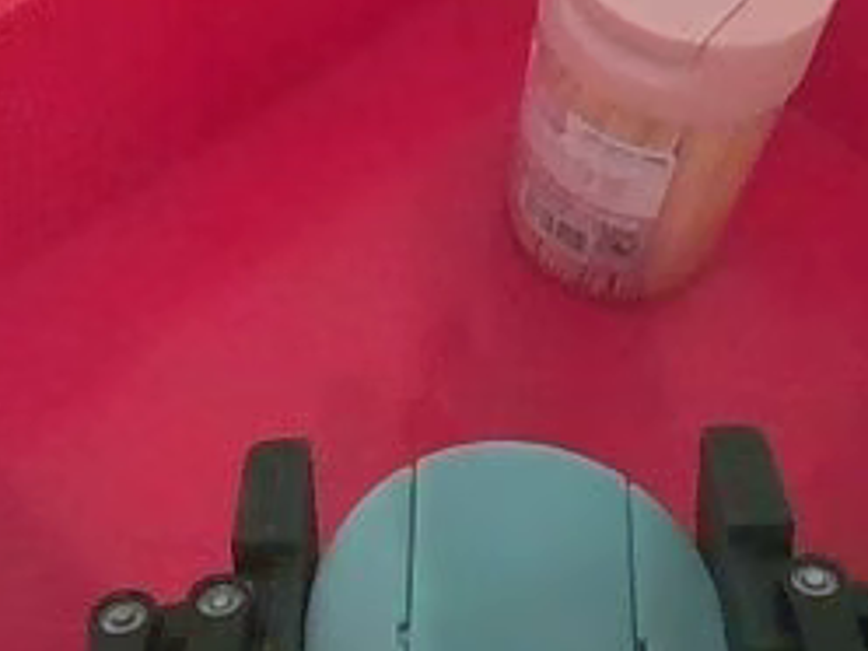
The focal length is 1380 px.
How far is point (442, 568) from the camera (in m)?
0.149
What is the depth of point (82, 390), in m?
0.260
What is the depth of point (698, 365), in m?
0.276
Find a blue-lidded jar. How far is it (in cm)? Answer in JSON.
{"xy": [519, 582], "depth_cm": 14.8}
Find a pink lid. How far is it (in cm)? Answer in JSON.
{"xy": [663, 68], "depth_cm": 22.6}
